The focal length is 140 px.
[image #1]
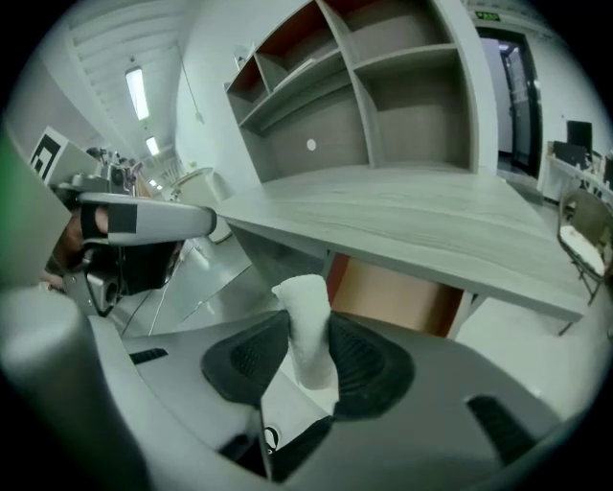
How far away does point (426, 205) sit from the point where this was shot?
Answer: Looks like 13.5 cm.
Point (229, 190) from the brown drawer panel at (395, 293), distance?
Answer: Around 171.8 cm, point to point.
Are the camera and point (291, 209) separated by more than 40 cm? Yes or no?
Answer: No.
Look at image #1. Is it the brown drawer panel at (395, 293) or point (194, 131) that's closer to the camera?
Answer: The closer one is the brown drawer panel at (395, 293).
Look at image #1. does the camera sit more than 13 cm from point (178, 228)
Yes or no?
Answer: No.
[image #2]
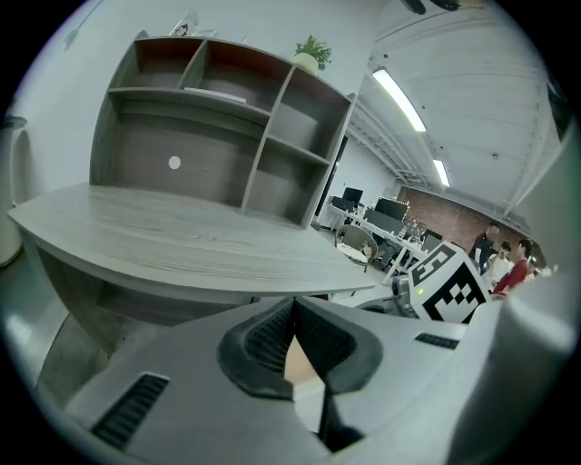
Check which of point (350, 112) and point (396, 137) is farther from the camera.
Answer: The farther one is point (396, 137).
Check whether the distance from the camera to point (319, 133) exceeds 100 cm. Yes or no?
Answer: No.
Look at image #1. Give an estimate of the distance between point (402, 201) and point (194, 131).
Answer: About 220.3 cm.
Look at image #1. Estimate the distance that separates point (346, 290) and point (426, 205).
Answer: Looks like 17.7 cm.
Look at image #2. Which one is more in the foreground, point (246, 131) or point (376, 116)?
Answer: The closer one is point (246, 131).
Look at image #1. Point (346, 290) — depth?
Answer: Maybe 24.0 cm.
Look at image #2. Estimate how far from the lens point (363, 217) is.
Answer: It's 243.3 cm away.
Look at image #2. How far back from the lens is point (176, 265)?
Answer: Depth: 15.1 cm.
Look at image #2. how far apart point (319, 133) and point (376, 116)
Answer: That's roughly 272.4 cm.
